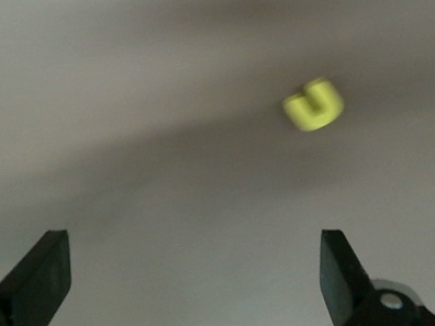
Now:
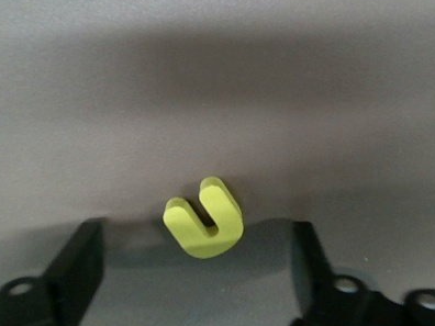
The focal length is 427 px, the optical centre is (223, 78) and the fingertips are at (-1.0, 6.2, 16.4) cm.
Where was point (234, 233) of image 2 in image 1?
[336, 112]
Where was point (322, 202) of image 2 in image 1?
[387, 89]
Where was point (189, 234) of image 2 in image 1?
[301, 116]
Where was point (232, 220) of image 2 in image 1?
[335, 104]
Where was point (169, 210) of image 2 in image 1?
[287, 103]
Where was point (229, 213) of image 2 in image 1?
[332, 99]
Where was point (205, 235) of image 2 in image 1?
[313, 115]
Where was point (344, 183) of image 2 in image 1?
[399, 76]
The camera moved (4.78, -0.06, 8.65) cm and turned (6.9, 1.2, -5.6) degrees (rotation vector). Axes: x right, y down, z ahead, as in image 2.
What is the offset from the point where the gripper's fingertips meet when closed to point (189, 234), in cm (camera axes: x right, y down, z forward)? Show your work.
Same point in image 1: (301, 116)
Lens distortion: small
Corrected for the turn = (301, 116) rotated by (-6.9, -1.2, 5.6) degrees = (287, 176)
Parallax in x = 287 - 189 = 98 px
Pixels from centre = 287 - 223 = 64 px
Depth = (focal length · move right - pixels from centre · move ahead) / parallax = (427 · 4.78 - 64 · 8.65) / 98 = (2041.06 - 553.6) / 98 = 1487.46 / 98 = 15.2 cm
Right of the camera = (x - centre x) · depth / focal length = (189 - 223) · 15.2 / 427 = -1.2 cm
Down from the camera = (y - centre y) · depth / focal length = (234 - 78) · 15.2 / 427 = 5.6 cm
From the fingertips = (right, down, depth) - fingertips = (-1.2, 5.6, 15.2) - (-1.0, 6.2, 16.4) = (-0.2, -0.6, -1.2) cm
Is that point where the fingertips would close? yes
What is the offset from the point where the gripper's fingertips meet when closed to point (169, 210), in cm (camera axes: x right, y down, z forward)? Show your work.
Same point in image 1: (287, 103)
Lens distortion: small
Corrected for the turn = (287, 103) rotated by (-6.9, -1.2, 5.6) degrees = (273, 161)
Parallax in x = 273 - 169 = 104 px
Pixels from centre = 273 - 223 = 50 px
Depth = (focal length · move right - pixels from centre · move ahead) / parallax = (427 · 4.78 - 50 · 8.65) / 104 = (2041.06 - 432.5) / 104 = 1608.56 / 104 = 15.5 cm
Right of the camera = (x - centre x) · depth / focal length = (169 - 223) · 15.5 / 427 = -2.0 cm
Down from the camera = (y - centre y) · depth / focal length = (210 - 78) · 15.5 / 427 = 4.8 cm
From the fingertips = (right, down, depth) - fingertips = (-2.0, 4.8, 15.5) - (-1.0, 6.2, 16.4) = (-1.0, -1.4, -0.9) cm
Is that point where the fingertips would close? maybe
